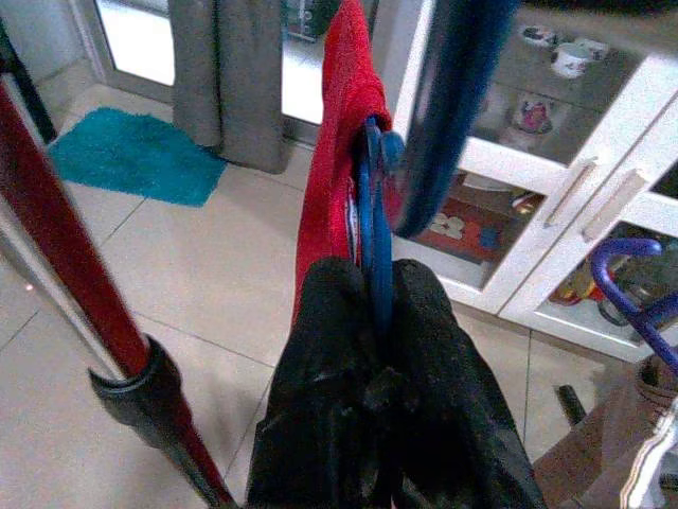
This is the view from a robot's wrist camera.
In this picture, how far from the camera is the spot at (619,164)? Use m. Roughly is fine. 0.65 m
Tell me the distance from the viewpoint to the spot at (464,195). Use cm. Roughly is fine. 86 cm
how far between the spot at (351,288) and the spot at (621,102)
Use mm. 690 mm
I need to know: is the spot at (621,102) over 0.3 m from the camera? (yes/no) yes
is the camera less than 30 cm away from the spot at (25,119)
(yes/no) yes
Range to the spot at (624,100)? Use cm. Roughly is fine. 59 cm
